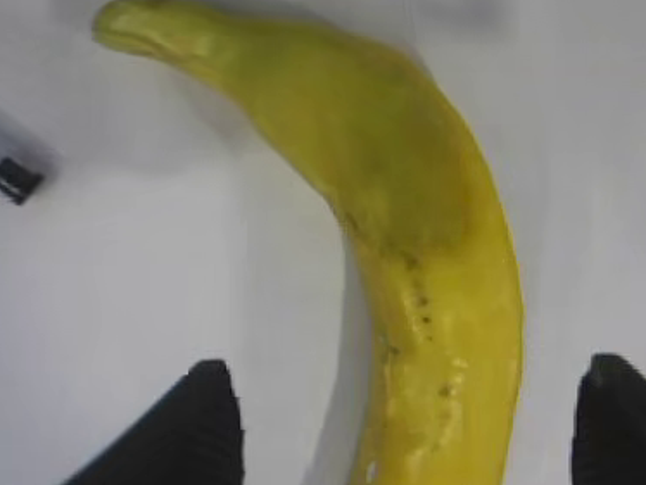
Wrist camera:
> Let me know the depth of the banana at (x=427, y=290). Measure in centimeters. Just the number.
16.7
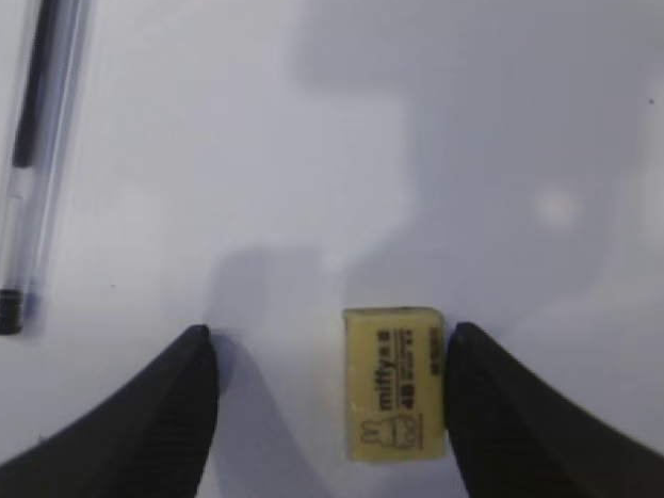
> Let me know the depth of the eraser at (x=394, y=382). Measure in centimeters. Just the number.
11.5
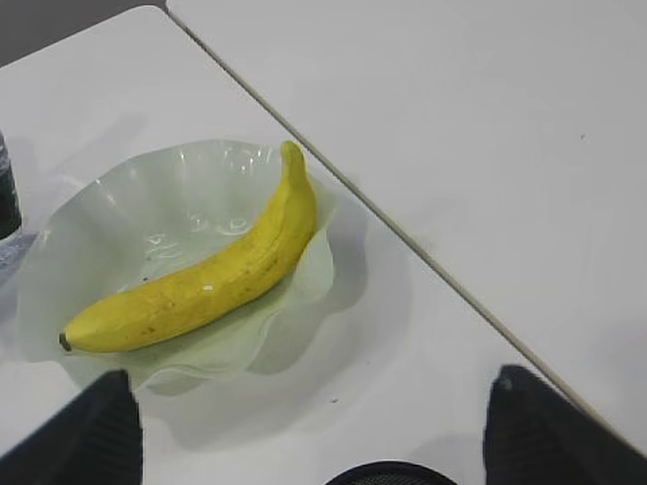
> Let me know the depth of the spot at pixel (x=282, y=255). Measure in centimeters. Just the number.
45.6
